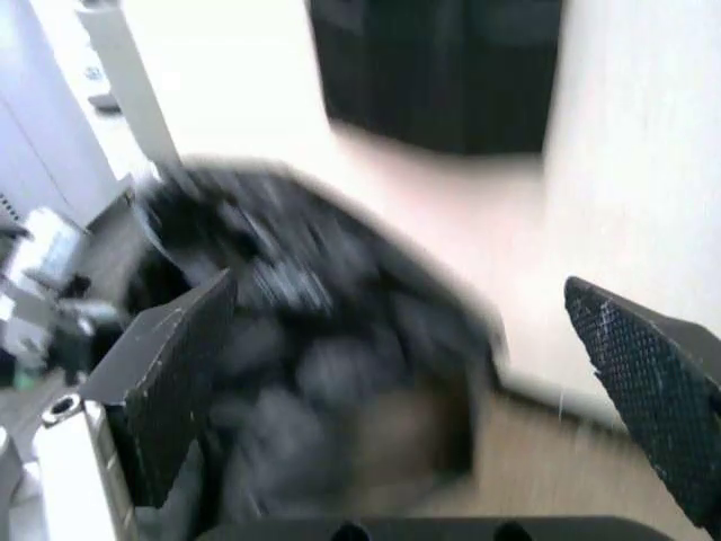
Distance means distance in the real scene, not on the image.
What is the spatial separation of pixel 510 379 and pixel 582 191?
29.9cm

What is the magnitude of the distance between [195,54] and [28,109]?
0.671 metres

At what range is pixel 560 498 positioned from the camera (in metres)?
0.613

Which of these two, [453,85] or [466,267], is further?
[466,267]

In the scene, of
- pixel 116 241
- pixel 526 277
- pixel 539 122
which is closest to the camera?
pixel 539 122

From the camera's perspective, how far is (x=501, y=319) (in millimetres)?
590

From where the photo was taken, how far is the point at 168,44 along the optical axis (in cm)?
63.5

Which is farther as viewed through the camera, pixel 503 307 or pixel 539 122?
pixel 503 307

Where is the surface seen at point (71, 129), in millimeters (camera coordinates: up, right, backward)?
(306, -821, -1051)

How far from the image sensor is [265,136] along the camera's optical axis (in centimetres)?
63.6

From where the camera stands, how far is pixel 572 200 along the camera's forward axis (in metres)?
0.444

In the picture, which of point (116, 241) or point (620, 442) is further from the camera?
point (116, 241)

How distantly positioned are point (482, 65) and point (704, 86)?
199mm

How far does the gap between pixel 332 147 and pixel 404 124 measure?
150 millimetres

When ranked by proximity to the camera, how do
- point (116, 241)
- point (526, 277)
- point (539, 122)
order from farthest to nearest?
point (116, 241) > point (526, 277) > point (539, 122)

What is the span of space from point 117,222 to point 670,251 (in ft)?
4.733

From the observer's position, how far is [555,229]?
472mm

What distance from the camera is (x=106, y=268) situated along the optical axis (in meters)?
1.095

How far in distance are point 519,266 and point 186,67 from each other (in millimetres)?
608

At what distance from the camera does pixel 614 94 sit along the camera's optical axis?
0.372 meters

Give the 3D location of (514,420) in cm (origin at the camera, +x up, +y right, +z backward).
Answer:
(-21.1, 29.7, -67.8)

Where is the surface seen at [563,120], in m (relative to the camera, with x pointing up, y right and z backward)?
(0.127, 0.235, -0.408)

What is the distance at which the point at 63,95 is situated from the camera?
1.019 metres
